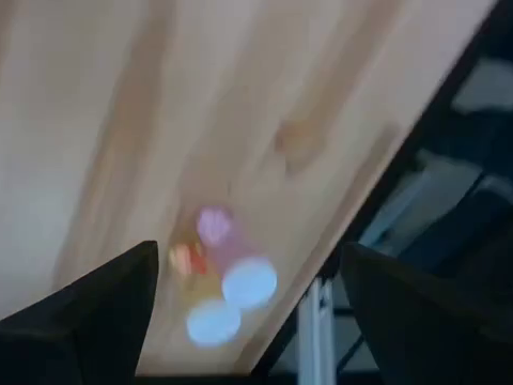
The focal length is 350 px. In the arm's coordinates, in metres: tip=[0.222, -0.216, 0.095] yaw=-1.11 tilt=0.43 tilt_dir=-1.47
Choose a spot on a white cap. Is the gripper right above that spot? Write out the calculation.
White cap: at (213, 320)
Spot straight below the gripper: (172, 158)
Gap right in the image ~ -0.001 m
Gap up in the image ~ -0.059 m
Image right, in the arm's axes = (cos(yaw), sin(yaw)) = (cos(-1.11), sin(-1.11)) = (0.445, -0.896)
Image up, in the arm's axes = (-sin(yaw), cos(yaw)) = (0.896, 0.445)
Move = gap right * image right + gap up * image up = -0.001 * (0.445, -0.896) + (-0.059) * (0.896, 0.445) = (-0.053, -0.025) m
Target = tip + move = (0.222, -0.216) + (-0.053, -0.025) = (0.169, -0.241) m
Distance to move = sqrt((-0.053)**2 + (-0.025)**2) = 0.059 m
Lined up (within 0.02 m)? 0.059 >= 0.02, so no
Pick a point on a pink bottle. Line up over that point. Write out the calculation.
Pink bottle: at (246, 271)
Spot straight below the gripper: (172, 158)
Gap right in the image ~ 0.016 m
Gap up in the image ~ -0.036 m
Image right, in the arm's axes = (cos(yaw), sin(yaw)) = (cos(-1.11), sin(-1.11)) = (0.445, -0.896)
Image up, in the arm's axes = (-sin(yaw), cos(yaw)) = (0.896, 0.445)
Move = gap right * image right + gap up * image up = 0.016 * (0.445, -0.896) + (-0.036) * (0.896, 0.445) = (-0.025, -0.030) m
Target = tip + move = (0.222, -0.216) + (-0.025, -0.030) = (0.197, -0.246) m
Distance to move = sqrt((-0.025)**2 + (-0.030)**2) = 0.039 m
Lined up before moving (within 0.02 m)? 0.039 >= 0.02, so no
